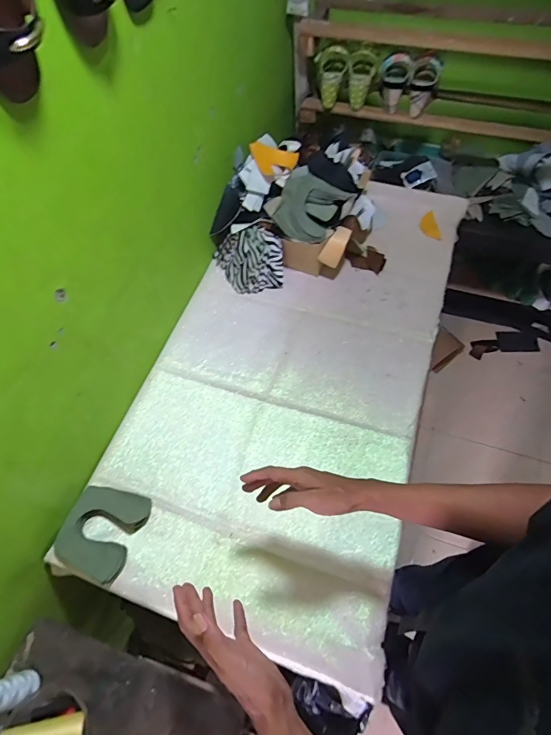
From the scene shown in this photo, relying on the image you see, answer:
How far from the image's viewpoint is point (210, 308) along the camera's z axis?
3.293 ft

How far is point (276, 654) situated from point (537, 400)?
1.472 m

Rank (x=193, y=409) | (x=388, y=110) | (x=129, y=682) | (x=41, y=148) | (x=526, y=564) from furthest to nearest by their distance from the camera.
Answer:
(x=388, y=110), (x=193, y=409), (x=129, y=682), (x=41, y=148), (x=526, y=564)

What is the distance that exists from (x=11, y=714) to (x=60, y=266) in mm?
682

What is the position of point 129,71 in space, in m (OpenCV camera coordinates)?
(-0.224, -0.454, 0.615)

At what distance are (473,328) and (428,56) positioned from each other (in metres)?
1.089

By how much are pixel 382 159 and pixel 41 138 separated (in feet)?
3.858

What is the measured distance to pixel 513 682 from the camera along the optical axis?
259 millimetres

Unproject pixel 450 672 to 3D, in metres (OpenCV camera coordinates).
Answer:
(0.157, 0.273, 0.359)

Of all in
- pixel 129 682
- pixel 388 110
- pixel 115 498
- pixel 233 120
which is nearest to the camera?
pixel 129 682

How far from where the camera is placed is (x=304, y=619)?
67.2 centimetres

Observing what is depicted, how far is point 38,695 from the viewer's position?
2.054ft

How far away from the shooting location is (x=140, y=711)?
0.631 metres

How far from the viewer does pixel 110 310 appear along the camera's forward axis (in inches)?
28.82

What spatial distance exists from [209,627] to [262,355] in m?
0.613

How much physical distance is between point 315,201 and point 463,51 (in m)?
0.629

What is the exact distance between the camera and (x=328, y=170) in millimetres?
1001

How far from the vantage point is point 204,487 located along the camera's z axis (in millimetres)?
802

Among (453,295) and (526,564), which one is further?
(453,295)

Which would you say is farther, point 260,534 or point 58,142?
point 260,534

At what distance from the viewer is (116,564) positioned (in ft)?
2.312

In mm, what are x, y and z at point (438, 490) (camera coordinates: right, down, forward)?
(198, 150, 487)

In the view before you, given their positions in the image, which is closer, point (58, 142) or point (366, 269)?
point (58, 142)
